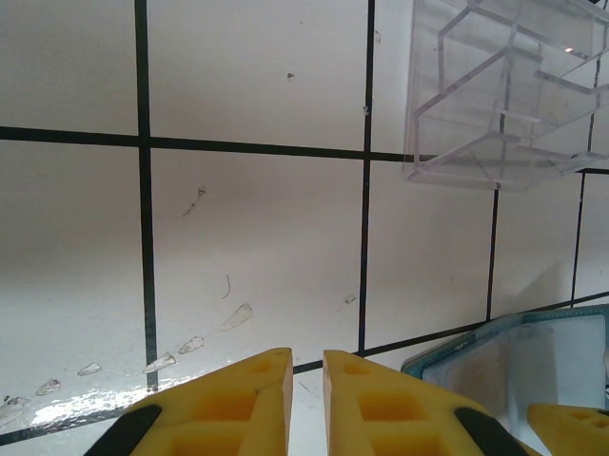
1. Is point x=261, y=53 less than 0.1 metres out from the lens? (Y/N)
N
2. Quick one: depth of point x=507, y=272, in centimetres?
about 24.3 centimetres
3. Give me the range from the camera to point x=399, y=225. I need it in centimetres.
about 19.5 centimetres
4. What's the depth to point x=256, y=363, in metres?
about 0.081 metres
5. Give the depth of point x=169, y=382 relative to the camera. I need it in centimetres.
about 14.8 centimetres
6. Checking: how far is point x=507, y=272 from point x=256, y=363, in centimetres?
about 21.6 centimetres
